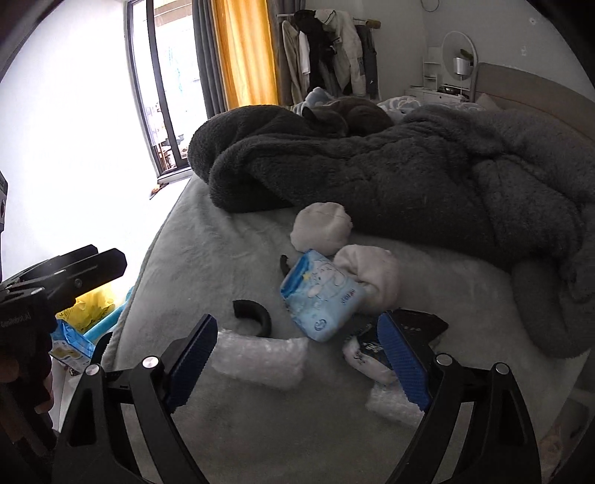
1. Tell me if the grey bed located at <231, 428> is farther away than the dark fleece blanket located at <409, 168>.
no
